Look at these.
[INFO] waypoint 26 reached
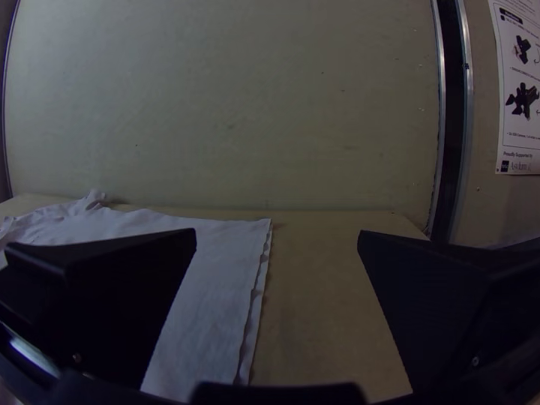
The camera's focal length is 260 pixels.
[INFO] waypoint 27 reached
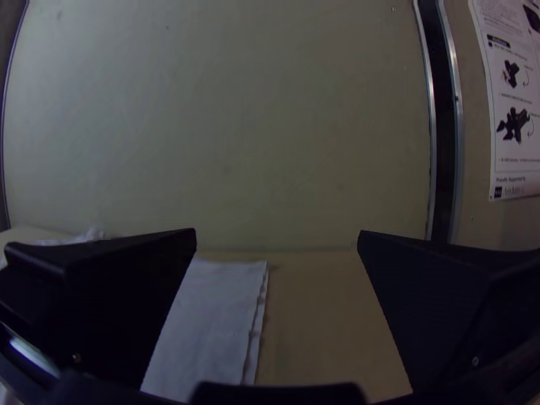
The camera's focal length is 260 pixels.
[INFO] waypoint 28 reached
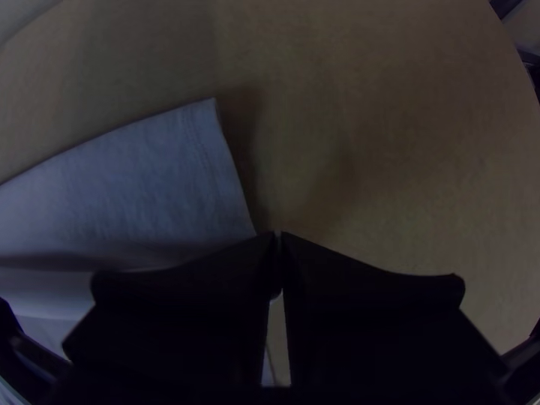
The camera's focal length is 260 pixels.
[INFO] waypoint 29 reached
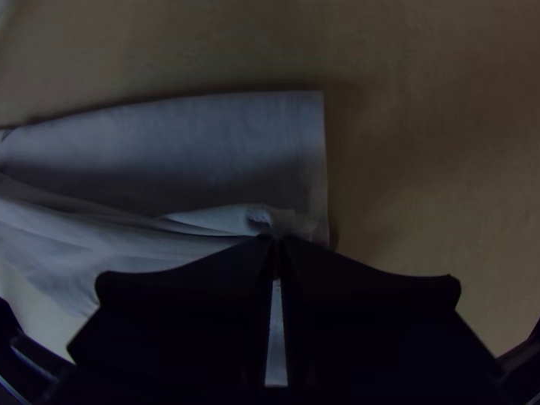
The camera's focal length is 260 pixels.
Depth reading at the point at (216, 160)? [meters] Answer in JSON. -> {"result_m": 0.125}
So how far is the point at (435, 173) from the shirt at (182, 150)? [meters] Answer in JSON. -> {"result_m": 0.141}
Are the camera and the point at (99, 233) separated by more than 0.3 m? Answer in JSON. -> {"result": false}
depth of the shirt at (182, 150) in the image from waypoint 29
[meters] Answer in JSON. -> {"result_m": 0.127}
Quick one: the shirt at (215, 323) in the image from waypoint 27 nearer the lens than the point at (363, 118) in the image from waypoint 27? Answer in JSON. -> {"result": true}
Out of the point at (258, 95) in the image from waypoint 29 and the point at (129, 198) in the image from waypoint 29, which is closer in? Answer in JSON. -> {"result": "point at (258, 95) in the image from waypoint 29"}
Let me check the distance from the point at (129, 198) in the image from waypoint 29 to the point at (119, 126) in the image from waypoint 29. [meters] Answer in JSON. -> {"result_m": 0.043}
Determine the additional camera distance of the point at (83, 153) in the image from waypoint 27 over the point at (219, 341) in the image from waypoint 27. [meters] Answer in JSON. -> {"result_m": 0.301}
